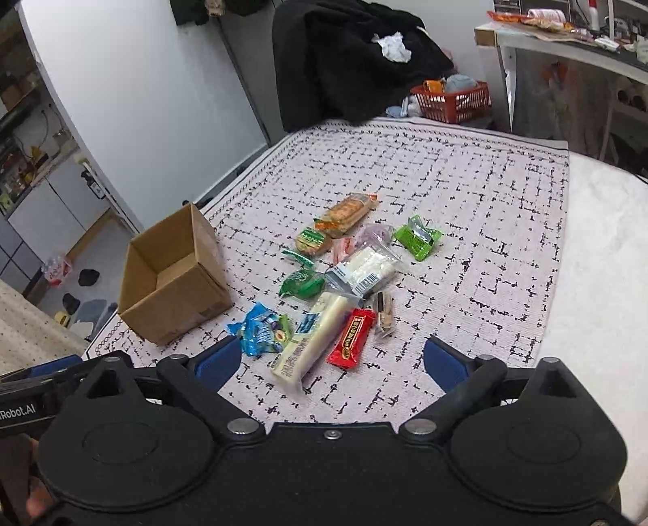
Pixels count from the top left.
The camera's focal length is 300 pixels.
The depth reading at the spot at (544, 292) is 284 millimeters.
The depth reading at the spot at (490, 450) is 44 millimeters.
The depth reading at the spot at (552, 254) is 308 millimeters.
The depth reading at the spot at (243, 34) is 1157 millimeters.
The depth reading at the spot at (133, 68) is 947 millimeters.
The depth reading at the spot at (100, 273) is 1520 millimeters.
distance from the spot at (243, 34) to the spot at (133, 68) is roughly 582 millimeters
